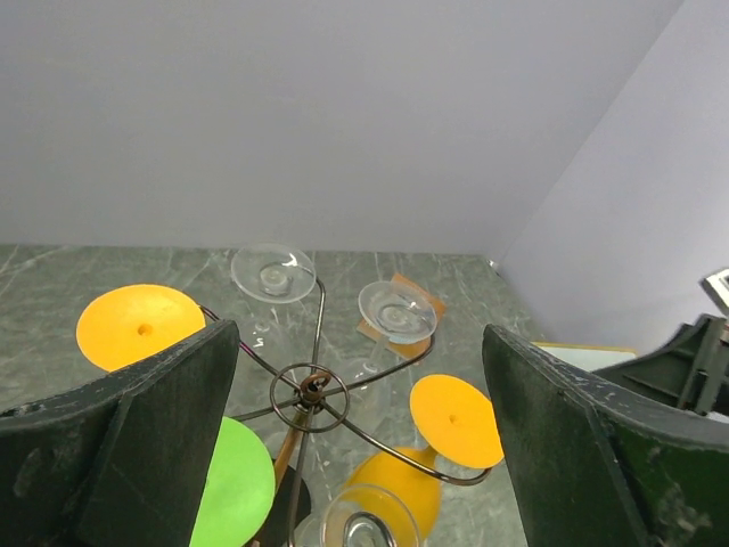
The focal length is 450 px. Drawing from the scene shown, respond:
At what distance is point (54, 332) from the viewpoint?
2.032ft

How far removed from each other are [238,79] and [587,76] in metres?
0.647

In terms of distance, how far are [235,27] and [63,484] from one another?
652 mm

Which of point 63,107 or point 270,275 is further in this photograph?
point 63,107

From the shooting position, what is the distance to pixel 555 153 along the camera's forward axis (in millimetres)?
969

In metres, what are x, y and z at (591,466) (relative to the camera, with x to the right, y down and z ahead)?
(0.042, 0.035, 0.081)

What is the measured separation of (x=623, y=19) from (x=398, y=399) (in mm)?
768

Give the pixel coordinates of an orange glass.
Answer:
[455, 418]

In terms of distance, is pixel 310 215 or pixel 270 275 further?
pixel 310 215

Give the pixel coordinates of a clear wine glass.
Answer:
(365,527)

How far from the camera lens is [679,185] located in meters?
0.796

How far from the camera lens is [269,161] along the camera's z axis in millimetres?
756

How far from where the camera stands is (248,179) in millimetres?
770

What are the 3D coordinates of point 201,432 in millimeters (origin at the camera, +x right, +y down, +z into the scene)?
(-44, 42, 121)

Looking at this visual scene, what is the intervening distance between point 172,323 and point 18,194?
1.801 ft

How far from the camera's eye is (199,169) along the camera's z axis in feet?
2.379

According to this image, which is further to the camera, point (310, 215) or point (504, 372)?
point (310, 215)

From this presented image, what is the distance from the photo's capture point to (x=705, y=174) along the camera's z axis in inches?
29.84

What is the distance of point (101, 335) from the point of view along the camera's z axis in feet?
0.896

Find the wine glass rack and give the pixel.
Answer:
[309,393]
